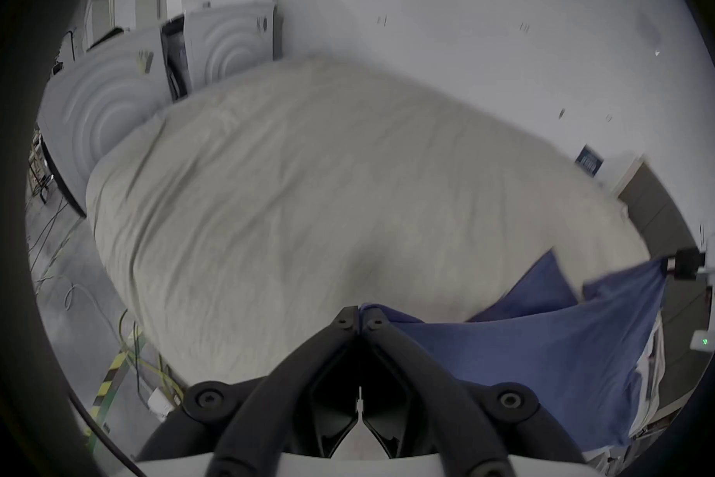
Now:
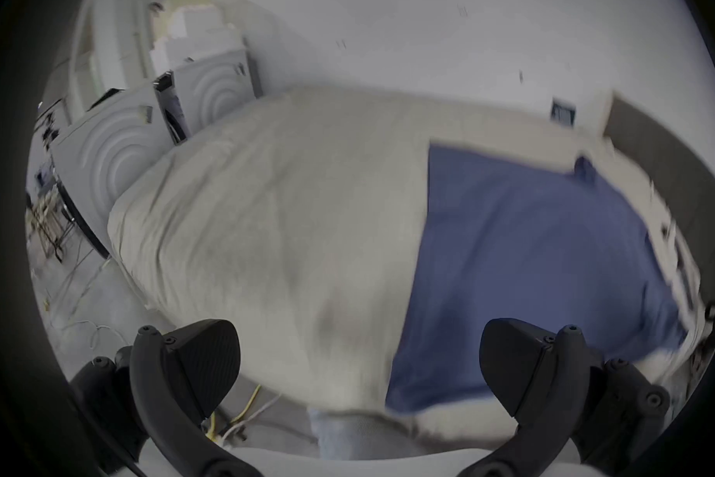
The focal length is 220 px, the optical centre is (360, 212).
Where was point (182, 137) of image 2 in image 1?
[182, 93]
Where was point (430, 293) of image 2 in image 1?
hidden
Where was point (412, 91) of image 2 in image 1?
[446, 92]
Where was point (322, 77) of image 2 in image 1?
[351, 52]
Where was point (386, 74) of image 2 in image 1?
[423, 67]
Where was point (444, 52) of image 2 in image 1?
[492, 62]
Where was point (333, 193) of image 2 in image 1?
[352, 234]
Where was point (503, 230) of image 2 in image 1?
[522, 315]
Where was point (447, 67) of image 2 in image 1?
[491, 78]
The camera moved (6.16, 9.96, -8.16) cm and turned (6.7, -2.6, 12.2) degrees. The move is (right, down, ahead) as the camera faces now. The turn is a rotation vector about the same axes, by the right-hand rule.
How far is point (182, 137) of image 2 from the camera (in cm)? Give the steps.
Match in image 1: (182, 93)
Lens distortion: too large to triangulate
Depth ≈ 83.0 cm
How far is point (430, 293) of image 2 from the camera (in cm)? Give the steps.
Match in image 1: hidden, so can't triangulate
Depth ≈ 24.5 cm
